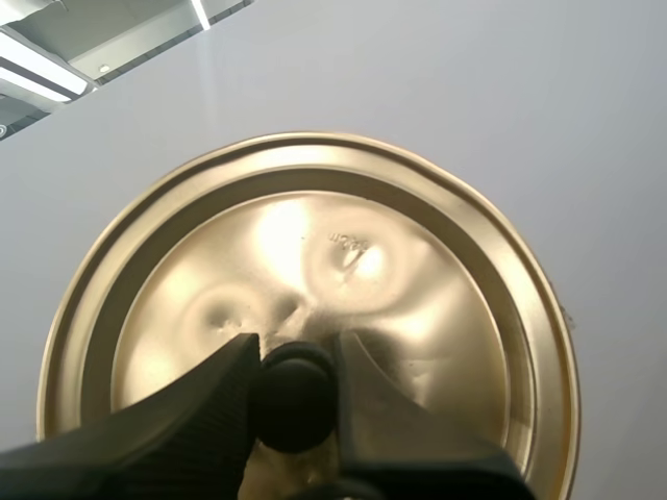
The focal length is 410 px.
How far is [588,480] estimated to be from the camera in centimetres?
41.5

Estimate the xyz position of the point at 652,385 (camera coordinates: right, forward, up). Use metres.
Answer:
(0.320, 0.411, -0.141)

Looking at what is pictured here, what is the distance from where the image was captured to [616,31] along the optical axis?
1.186ft

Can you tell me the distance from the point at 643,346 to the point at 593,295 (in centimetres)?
8.6

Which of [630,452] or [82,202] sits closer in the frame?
[82,202]

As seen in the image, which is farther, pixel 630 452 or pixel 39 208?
pixel 630 452

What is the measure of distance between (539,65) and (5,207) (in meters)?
0.49

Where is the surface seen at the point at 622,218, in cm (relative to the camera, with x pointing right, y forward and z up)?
(26.2, 37.3, 2.9)

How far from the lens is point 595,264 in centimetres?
37.7

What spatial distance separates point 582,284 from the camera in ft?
1.24

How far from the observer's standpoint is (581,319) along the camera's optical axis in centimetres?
38.4

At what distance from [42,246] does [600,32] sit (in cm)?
52.6

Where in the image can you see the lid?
(417, 292)

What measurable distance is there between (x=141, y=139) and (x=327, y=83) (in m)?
0.17

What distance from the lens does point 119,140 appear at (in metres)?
0.36

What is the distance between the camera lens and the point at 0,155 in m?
0.36

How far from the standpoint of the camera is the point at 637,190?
1.214 ft
